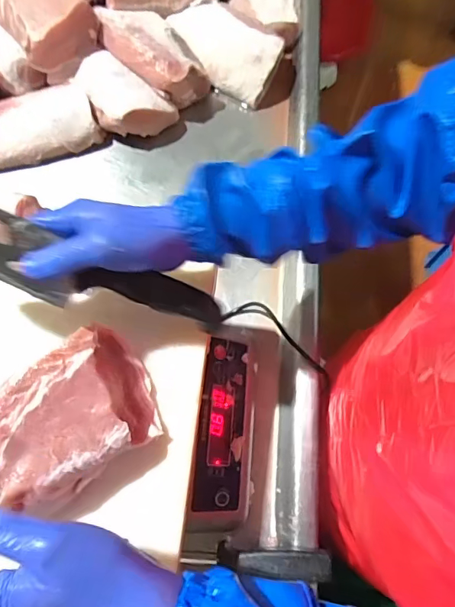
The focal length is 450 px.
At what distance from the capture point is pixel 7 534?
0.850 feet

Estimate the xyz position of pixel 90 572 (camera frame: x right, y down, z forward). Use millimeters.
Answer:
(-80, 158, 261)

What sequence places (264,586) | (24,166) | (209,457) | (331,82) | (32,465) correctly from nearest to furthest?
(264,586) → (32,465) → (209,457) → (24,166) → (331,82)

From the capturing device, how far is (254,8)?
711mm

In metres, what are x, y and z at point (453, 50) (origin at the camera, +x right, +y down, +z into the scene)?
(0.918, -1.016, 1.829)

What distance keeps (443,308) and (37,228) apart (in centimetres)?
28.9

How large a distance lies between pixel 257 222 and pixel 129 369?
174 mm

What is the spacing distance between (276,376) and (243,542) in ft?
0.662

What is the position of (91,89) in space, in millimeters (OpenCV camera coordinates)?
(-193, -304, 667)

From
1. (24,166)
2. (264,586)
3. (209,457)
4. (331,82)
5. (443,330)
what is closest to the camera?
(443,330)

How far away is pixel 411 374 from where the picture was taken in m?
0.272

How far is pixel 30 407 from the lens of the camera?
0.351m

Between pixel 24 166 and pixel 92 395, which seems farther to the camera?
pixel 24 166

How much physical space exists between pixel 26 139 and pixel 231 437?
0.495m

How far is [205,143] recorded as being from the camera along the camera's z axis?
69.7 centimetres

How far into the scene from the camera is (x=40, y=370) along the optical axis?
1.166 ft

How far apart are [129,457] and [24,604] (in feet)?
0.467

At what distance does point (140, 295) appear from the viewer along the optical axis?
0.378 m

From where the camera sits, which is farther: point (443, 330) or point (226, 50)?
point (226, 50)

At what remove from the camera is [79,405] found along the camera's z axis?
1.171 feet

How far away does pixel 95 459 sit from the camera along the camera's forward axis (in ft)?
1.169

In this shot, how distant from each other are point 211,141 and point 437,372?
1.833 ft

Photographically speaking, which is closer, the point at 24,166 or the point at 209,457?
the point at 209,457
